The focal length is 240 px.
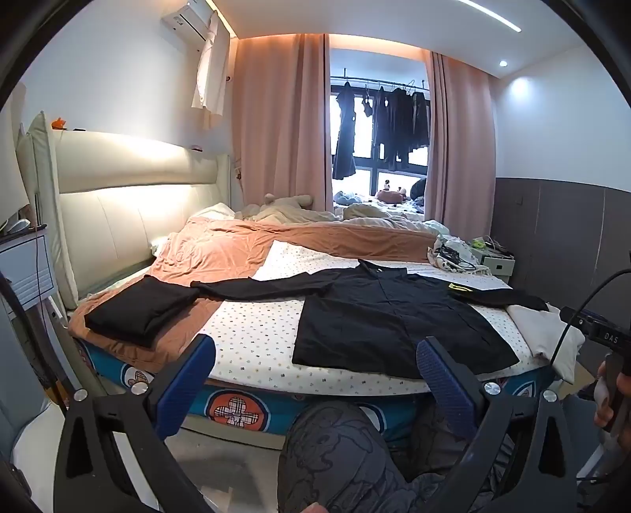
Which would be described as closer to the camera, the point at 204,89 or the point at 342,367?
the point at 342,367

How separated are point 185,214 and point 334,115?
1779 millimetres

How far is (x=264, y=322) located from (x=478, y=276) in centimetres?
106.2

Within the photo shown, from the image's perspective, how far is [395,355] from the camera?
1.527ft

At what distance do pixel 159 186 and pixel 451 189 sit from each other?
7.188 feet

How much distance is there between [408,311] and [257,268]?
65.6 cm

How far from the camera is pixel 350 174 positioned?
231.7 centimetres

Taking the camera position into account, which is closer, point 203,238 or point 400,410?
point 400,410

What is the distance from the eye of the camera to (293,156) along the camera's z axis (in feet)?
6.39

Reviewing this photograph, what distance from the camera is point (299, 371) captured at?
443mm

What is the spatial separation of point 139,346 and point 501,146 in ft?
9.51

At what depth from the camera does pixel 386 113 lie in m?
2.10

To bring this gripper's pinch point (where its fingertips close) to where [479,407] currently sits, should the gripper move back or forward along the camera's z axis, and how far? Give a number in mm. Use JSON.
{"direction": "back", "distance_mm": 67}

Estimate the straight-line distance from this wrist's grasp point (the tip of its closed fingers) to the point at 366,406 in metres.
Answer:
0.43

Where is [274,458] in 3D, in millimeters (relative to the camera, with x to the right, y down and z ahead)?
(-114, 574, 553)

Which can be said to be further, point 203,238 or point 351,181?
point 351,181

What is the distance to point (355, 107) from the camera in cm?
212.7

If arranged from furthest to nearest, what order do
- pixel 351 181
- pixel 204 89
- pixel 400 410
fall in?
pixel 351 181, pixel 204 89, pixel 400 410

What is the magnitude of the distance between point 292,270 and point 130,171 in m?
0.91

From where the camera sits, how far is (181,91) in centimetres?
111.0

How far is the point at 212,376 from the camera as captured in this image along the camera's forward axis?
42.3 centimetres

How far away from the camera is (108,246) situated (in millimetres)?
697

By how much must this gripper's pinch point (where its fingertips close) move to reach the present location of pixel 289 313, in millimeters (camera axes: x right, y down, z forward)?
(-63, 95, 535)

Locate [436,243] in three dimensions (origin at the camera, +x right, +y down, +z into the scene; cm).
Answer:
(73.7, -13.7, 130.4)

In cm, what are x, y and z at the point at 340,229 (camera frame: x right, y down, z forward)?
(15.2, -20.5, 132.3)

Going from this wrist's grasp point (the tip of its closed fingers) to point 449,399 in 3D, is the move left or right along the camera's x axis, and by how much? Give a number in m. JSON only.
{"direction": "right", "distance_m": 0.060}

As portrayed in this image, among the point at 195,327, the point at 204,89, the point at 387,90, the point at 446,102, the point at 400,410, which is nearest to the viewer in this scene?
the point at 400,410
